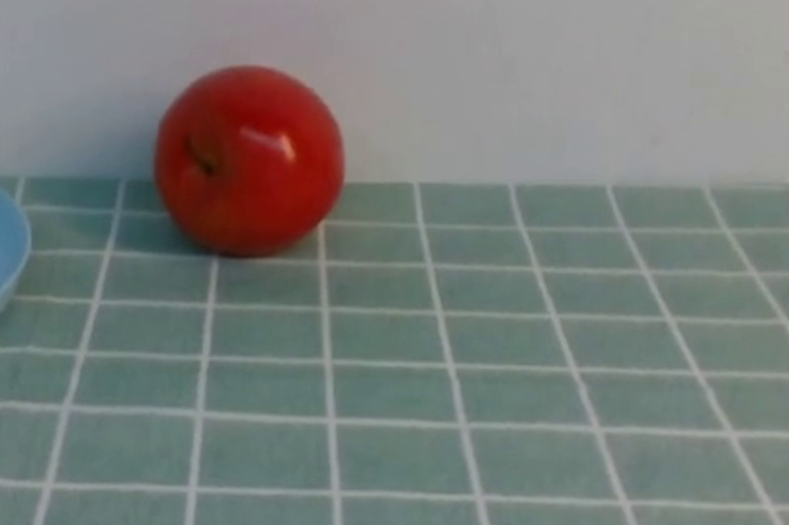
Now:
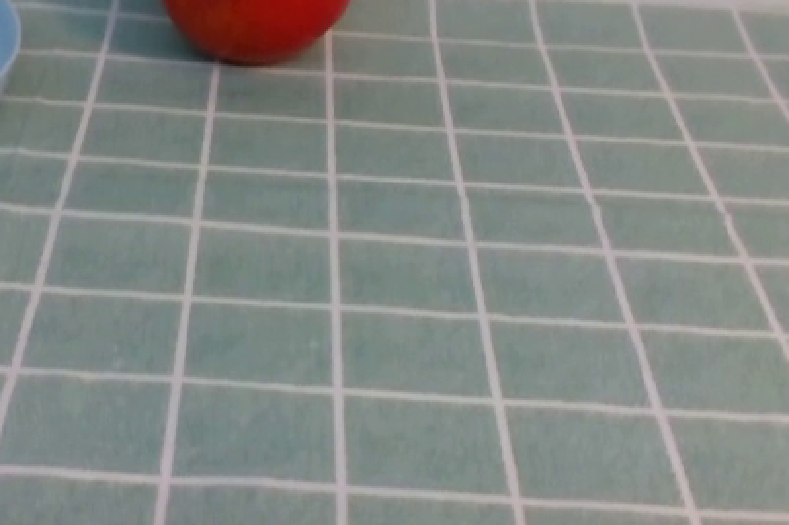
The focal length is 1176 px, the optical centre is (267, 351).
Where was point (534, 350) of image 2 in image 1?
out of view
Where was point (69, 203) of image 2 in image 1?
[77, 399]
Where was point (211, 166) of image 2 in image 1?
[213, 357]
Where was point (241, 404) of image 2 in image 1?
out of view
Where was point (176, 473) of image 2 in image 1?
out of view
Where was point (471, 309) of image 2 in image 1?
[467, 490]
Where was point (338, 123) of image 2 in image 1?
[333, 310]
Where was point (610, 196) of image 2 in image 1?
[595, 373]
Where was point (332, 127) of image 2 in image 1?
[328, 314]
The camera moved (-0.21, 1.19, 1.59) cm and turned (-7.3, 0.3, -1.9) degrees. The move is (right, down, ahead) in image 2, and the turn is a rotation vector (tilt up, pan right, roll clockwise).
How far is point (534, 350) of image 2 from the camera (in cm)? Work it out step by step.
Match in image 1: out of view, so can't triangulate
Depth by eye ≈ 35.6 cm
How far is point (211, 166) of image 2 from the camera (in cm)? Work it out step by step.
Match in image 1: (213, 357)
Lens distortion: small
Without the rotation = (213, 357) rotated by (7.3, -0.3, 1.9) degrees = (209, 205)
Shift in y = 205 - 166 = 39 px
Pixels from centre = 205 - 351 = -146 px
Depth = (focal length * move down - pixels from centre * move ahead) / shift = (1176 * 1.19 - (-146) * 1.59) / 39 = (1399.44 - (-232.14)) / 39 = 1631.58 / 39 = 41.8 cm
